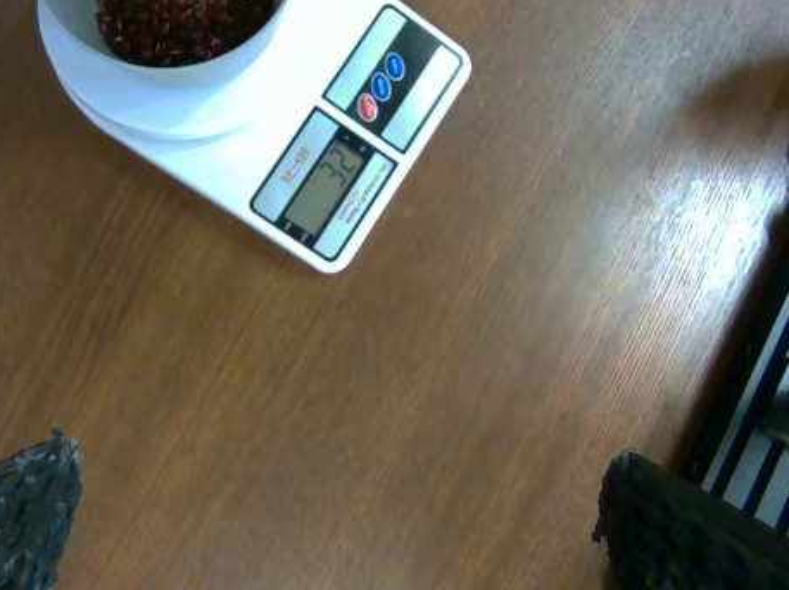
1. Aligning with the scale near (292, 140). Lateral correction? Vertical correction? Answer in a sentence.
In the plane normal to the approach direction, the tool must move to align with the scale by 0.031 m left and 0.006 m up.
2. 0.1 m forward along the gripper axis — would that still leave it short of the scale?
Yes
